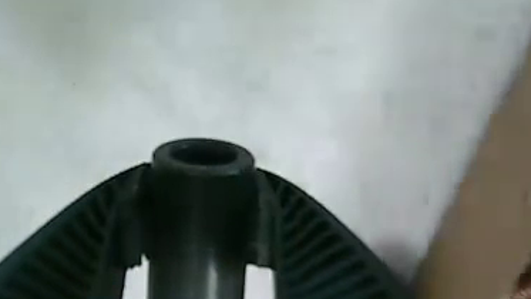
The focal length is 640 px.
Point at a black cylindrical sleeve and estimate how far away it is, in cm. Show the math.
Pixel: (201, 248)
Edges: (147, 242), (245, 249)
Size in the image = √((245 − 147)² + (249 − 242)²) = 98 px
Physical size ≈ 1.9 cm
Distance from the camera = focal length × physical size / size in the image = 640 × 1.9 / 98 = 12.4 cm
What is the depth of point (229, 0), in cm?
14.8
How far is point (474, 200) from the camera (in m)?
0.165
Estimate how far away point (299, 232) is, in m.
0.107
